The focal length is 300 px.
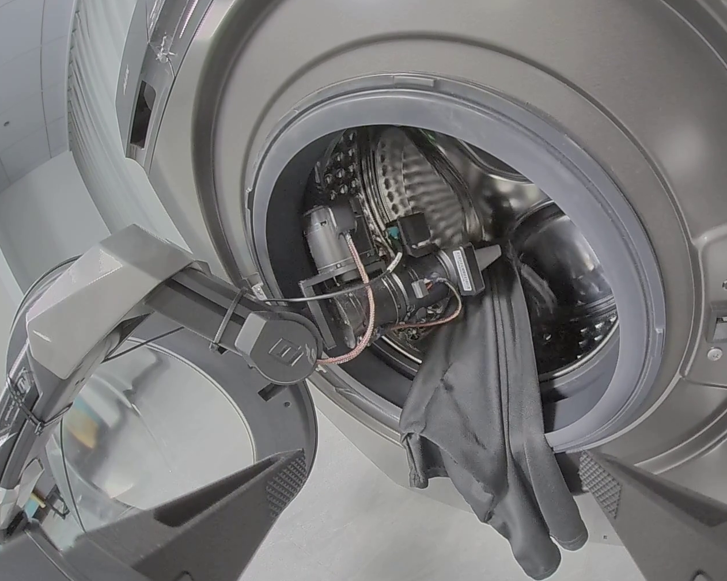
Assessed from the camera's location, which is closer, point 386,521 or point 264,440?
point 264,440

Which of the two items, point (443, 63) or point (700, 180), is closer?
point (700, 180)

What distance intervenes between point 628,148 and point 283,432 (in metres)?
0.419

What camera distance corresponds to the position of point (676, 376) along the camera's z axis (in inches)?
3.91

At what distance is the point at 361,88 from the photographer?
0.126 meters

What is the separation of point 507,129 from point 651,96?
54 mm

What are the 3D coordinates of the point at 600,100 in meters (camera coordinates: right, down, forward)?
(0.078, -0.069, 0.072)

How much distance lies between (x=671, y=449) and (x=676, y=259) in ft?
0.517

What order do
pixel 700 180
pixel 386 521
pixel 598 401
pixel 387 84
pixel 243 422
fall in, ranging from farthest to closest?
pixel 386 521, pixel 243 422, pixel 598 401, pixel 387 84, pixel 700 180

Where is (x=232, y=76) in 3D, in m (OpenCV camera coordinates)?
(-0.092, -0.137, 0.170)

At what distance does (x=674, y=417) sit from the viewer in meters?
0.109

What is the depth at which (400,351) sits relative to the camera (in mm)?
369

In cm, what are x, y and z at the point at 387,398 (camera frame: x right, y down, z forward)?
(2.5, 12.3, 33.0)

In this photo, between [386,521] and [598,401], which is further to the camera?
[386,521]

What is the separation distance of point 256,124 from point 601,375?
1.029 ft

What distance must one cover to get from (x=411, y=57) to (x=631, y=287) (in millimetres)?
138

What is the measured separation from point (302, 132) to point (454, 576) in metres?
0.639

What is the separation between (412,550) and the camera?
45.0 cm

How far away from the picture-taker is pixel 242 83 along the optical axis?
17.0cm

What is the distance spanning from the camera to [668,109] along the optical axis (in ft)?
0.185

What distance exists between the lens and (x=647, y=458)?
0.139 m

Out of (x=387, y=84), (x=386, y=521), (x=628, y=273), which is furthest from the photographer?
(x=386, y=521)

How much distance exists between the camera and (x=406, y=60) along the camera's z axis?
0.108 m
